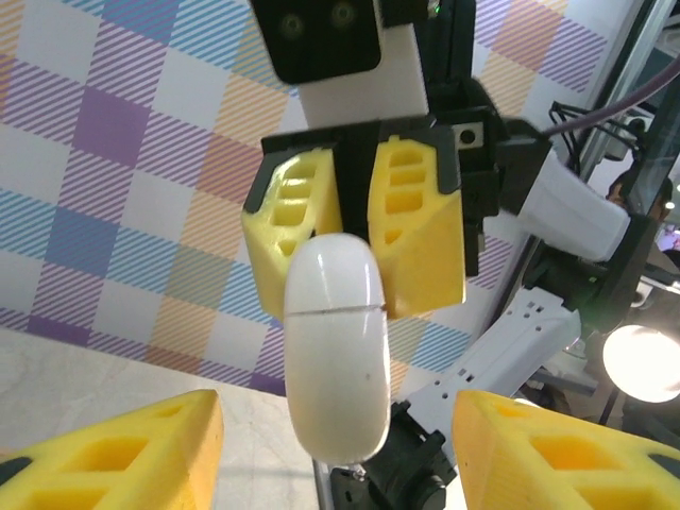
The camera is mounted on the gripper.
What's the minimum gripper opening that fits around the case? roughly 2.2 cm
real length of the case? roughly 4.8 cm
